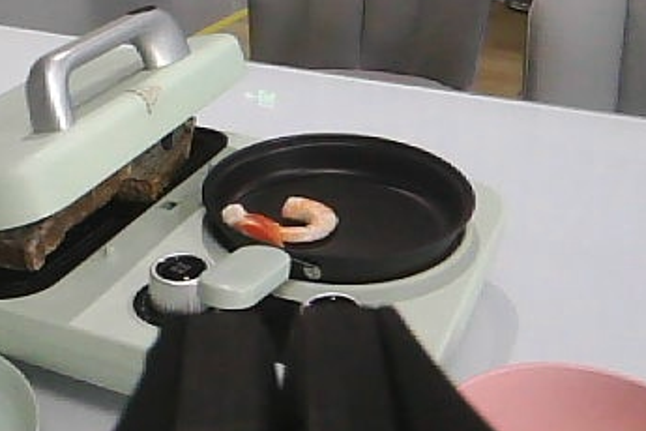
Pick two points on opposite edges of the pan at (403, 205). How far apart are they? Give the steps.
Real size ≈ 15.6 cm
Opposite edges: (202, 199), (469, 218)
Size in pixels = √((469 − 202)² + (218 − 199)²) = 268 px
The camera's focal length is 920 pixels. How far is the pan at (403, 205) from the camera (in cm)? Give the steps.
Distance from the camera = focal length × real size ÷ size in pixels = 920 × 15.6 ÷ 268 = 53.6 cm
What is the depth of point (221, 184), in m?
0.58
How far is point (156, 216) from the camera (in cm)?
56.3
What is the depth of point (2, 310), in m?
0.48
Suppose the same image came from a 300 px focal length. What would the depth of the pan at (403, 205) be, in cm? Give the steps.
Distance from the camera = focal length × real size ÷ size in pixels = 300 × 15.6 ÷ 268 = 17.5 cm
